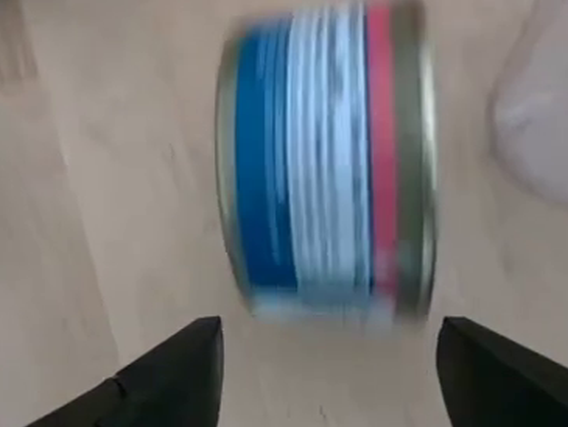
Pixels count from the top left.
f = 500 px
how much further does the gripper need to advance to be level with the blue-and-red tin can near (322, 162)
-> 0.5 centimetres
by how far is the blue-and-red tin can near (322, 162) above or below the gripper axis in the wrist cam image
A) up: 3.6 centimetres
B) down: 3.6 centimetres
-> A
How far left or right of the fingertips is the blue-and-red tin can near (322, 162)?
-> Left: 0.2 centimetres
